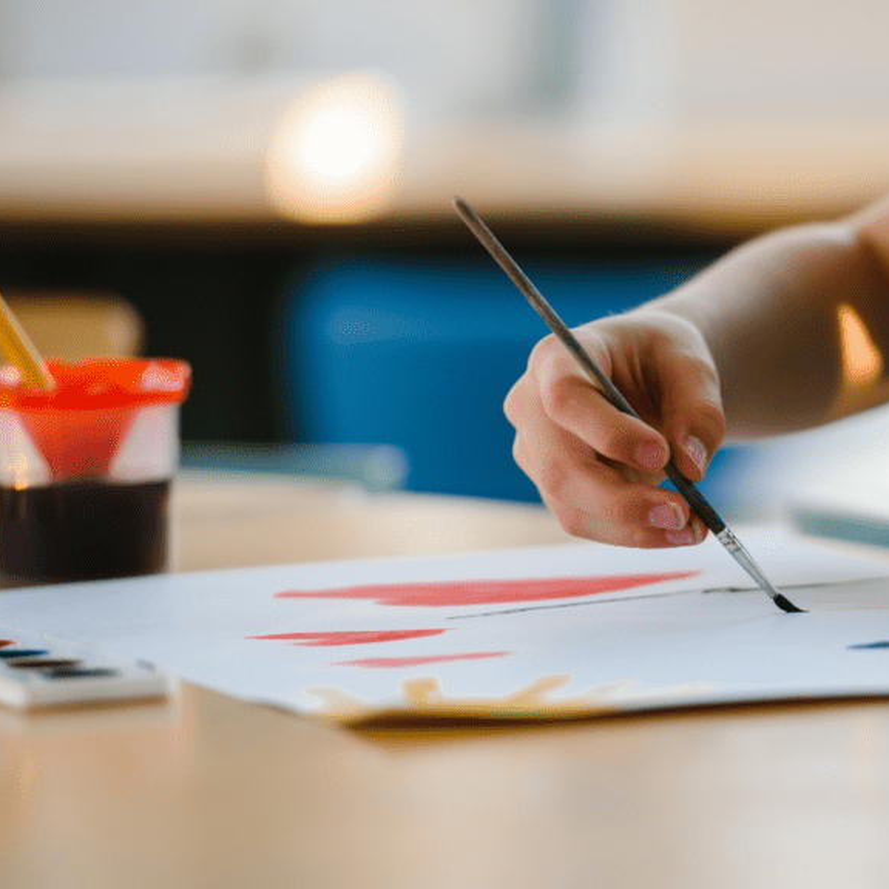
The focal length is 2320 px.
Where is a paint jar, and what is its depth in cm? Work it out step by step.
Position in the image: (81, 466)
Edge pixels: (51, 582), (110, 358)
Span in pixels = sqrt((110 - 51)^2 + (582 - 358)^2) = 232 px
True span: about 8.1 cm
Depth = focal length * true span / span in pixels = 2320 * 8.1 / 232 = 81.0 cm
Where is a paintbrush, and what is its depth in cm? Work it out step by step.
Position in the image: (616, 400)
Edge pixels: (456, 198), (794, 613)
Span in pixels = sqrt((794 - 456)^2 + (613 - 198)^2) = 535 px
True span: about 17.3 cm
Depth = focal length * true span / span in pixels = 2320 * 17.3 / 535 = 75.0 cm
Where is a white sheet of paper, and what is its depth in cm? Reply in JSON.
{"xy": [599, 632], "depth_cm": 69.8}
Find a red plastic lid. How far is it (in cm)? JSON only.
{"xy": [84, 385], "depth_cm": 81.5}
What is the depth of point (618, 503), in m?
0.76
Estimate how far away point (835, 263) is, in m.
1.02
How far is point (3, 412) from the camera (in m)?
0.81
